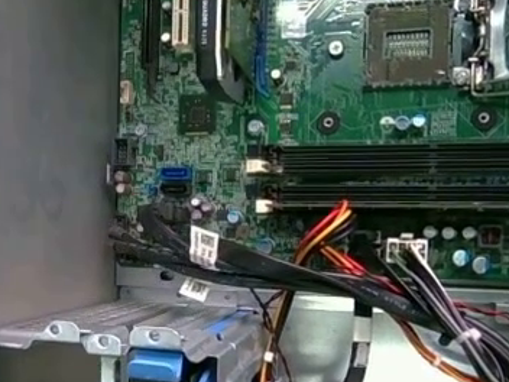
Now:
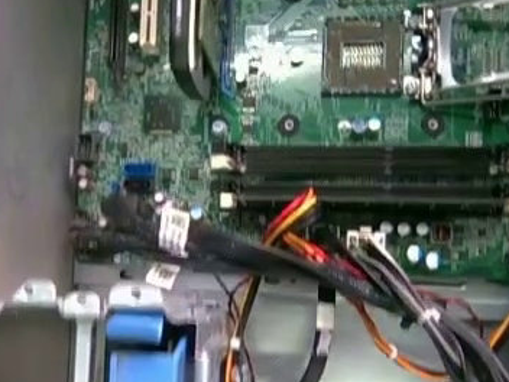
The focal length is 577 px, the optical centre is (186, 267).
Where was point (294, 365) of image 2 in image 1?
[336, 368]
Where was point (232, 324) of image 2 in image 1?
[266, 335]
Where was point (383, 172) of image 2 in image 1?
[428, 172]
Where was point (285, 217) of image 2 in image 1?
[318, 232]
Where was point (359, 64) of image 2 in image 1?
[403, 54]
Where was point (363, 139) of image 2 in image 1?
[407, 136]
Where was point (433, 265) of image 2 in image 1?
[481, 269]
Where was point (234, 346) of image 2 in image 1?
[268, 360]
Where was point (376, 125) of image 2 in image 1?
[421, 120]
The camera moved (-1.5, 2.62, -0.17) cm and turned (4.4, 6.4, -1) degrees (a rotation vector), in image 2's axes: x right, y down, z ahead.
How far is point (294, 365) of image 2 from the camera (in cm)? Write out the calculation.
Match in image 1: (336, 368)
Lens distortion: small
Without the rotation = (336, 368) rotated by (-4.4, -6.4, 1) degrees = (269, 414)
Parallax in y = 414 − 365 = 49 px
Pixels from centre = 414 − 267 = 147 px
Depth = (focal length × move down − pixels from centre × move ahead) ÷ parallax = (577 × 2.62 − 147 × (-0.17)) ÷ 49 = (1511.74 − (-24.99)) ÷ 49 = 1536.73 ÷ 49 = 31.4 cm
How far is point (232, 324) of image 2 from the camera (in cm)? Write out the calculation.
Match in image 1: (266, 335)
Lens distortion: small
Without the rotation = (266, 335) rotated by (-4.4, -6.4, 1) degrees = (200, 380)
Parallax in y = 380 − 324 = 56 px
Pixels from centre = 380 − 267 = 113 px
Depth = (focal length × move down − pixels from centre × move ahead) ÷ parallax = (577 × 2.62 − 113 × (-0.17)) ÷ 56 = (1511.74 − (-19.21)) ÷ 56 = 1530.95 ÷ 56 = 27.3 cm
